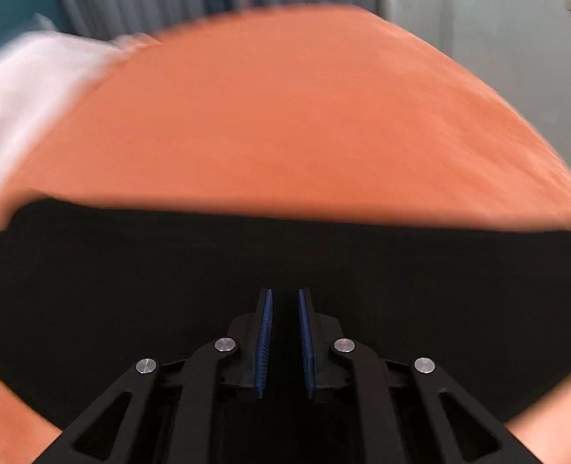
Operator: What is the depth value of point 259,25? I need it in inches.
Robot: 30.7 inches
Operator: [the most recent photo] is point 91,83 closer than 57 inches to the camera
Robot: Yes
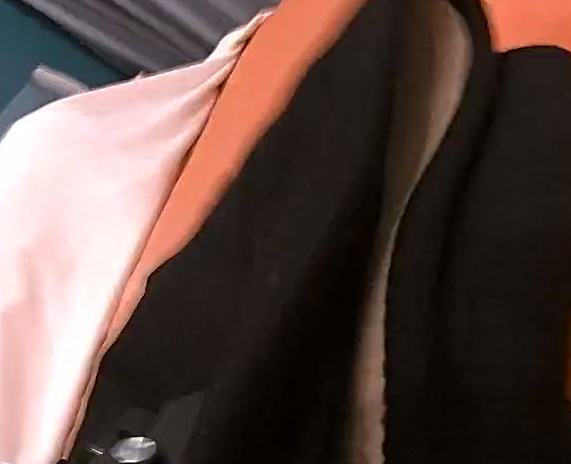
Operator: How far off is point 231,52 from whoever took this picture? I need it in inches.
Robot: 51.7 inches
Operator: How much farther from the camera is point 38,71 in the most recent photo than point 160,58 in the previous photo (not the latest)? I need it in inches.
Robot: 42.5 inches
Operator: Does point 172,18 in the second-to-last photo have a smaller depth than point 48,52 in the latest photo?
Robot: Yes
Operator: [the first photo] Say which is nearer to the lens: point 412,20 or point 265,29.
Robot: Point 265,29
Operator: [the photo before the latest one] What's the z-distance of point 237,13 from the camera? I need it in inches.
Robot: 50.3 inches
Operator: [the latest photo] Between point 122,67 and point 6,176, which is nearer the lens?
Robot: Point 6,176
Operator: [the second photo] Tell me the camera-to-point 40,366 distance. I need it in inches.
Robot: 28.9 inches
